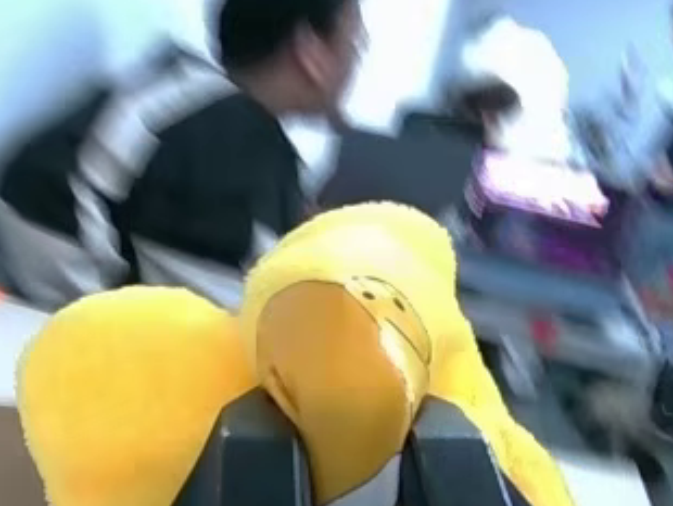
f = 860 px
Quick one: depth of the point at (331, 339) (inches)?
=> 3.0 inches
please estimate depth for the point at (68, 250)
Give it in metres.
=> 1.002 metres
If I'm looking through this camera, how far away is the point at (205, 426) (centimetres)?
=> 9.1 centimetres
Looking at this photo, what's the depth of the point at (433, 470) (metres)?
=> 0.070 metres
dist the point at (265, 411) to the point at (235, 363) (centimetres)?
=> 1.8 centimetres
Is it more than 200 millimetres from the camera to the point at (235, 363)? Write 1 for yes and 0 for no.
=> 0
